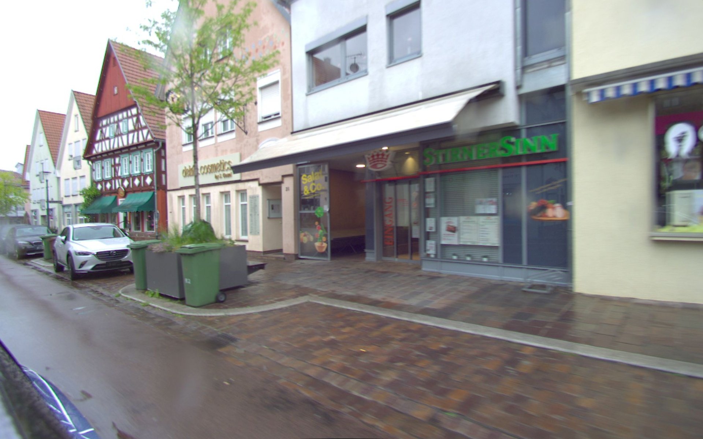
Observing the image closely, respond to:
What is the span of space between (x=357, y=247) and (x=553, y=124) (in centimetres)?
924

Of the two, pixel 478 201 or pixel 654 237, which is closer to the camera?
pixel 654 237

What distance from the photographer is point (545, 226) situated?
22.3 ft

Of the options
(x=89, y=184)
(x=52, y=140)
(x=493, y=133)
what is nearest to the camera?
(x=493, y=133)

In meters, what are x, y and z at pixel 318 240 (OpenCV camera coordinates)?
(-0.85, 0.67, 11.30)

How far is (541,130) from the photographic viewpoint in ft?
22.3

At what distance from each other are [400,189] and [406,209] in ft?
1.87

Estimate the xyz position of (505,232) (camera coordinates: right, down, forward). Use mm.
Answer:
(3184, 275, 7318)

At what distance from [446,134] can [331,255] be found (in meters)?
8.66

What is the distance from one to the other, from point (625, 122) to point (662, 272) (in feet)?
7.47

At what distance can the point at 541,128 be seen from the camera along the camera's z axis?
267 inches

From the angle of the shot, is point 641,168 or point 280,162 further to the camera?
point 280,162

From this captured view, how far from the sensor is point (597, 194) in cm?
593

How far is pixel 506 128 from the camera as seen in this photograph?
7.22m

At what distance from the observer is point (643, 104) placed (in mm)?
5547

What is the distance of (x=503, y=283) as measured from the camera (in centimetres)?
716

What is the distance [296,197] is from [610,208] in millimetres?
8414

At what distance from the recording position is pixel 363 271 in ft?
29.1

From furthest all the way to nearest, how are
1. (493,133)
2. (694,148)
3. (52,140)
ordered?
(52,140) → (493,133) → (694,148)

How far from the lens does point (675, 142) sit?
5198 mm

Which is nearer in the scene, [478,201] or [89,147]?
[478,201]

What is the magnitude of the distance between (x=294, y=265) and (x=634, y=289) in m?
8.06

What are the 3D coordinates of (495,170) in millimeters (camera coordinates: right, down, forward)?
(3115, -967, 7584)
